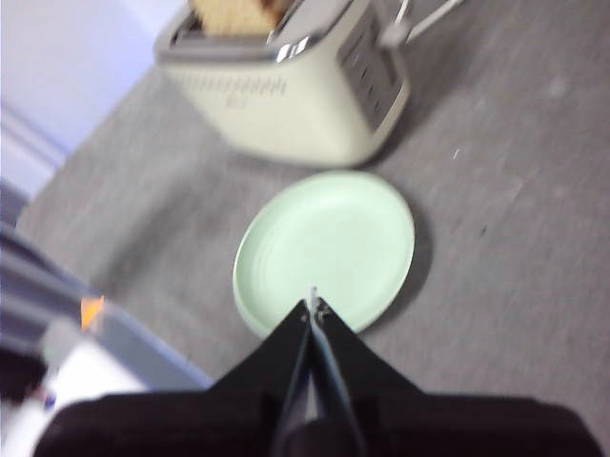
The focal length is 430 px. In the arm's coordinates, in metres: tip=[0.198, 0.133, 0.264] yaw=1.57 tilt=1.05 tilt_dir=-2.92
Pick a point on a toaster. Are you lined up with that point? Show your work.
Toaster: pixel (312, 92)
Going straight down, the gripper lands at: (431, 451)
Error right in the image ≈ -0.046 m
Error up in the image ≈ 0.285 m
Image right, in the arm's axes = (cos(yaw), sin(yaw)) = (cos(1.57), sin(1.57)) = (0.001, 1.000)
Image up, in the arm's axes = (-sin(yaw), cos(yaw)) = (-1.000, 0.001)
Move = error right · image right + error up · image up = -0.046 · (0.001, 1.000) + 0.285 · (-1.000, 0.001) = (-0.285, -0.046) m
New position = tip + move = (0.198, 0.133) + (-0.285, -0.046) = (-0.087, 0.087) m
Length of the move = √((-0.285)² + (-0.046)²) = 0.289 m
Lined up (within 0.02 m)? 0.289 ≥ 0.02, so no
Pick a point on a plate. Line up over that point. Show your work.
Plate: pixel (335, 233)
Going straight down, the gripper lands at: (431, 451)
Error right in the image ≈ -0.067 m
Error up in the image ≈ 0.214 m
Image right, in the arm's axes = (cos(yaw), sin(yaw)) = (cos(1.57), sin(1.57)) = (0.001, 1.000)
Image up, in the arm's axes = (-sin(yaw), cos(yaw)) = (-1.000, 0.001)
Move = error right · image right + error up · image up = -0.067 · (0.001, 1.000) + 0.214 · (-1.000, 0.001) = (-0.214, -0.067) m
New position = tip + move = (0.198, 0.133) + (-0.214, -0.067) = (-0.016, 0.066) m
Length of the move = √((-0.214)² + (-0.067)²) = 0.224 m
Lined up before moving (within 0.02 m)? 0.224 ≥ 0.02, so no
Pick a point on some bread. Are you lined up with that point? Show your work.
Bread: pixel (223, 16)
Going straight down, the gripper lands at: (431, 451)
Error right in the image ≈ -0.121 m
Error up in the image ≈ 0.372 m
Image right, in the arm's axes = (cos(yaw), sin(yaw)) = (cos(1.57), sin(1.57)) = (0.001, 1.000)
Image up, in the arm's axes = (-sin(yaw), cos(yaw)) = (-1.000, 0.001)
Move = error right · image right + error up · image up = -0.121 · (0.001, 1.000) + 0.372 · (-1.000, 0.001) = (-0.372, -0.121) m
New position = tip + move = (0.198, 0.133) + (-0.372, -0.121) = (-0.174, 0.012) m
Length of the move = √((-0.372)² + (-0.121)²) = 0.391 m
Lined up (within 0.02 m)? 0.391 ≥ 0.02, so no
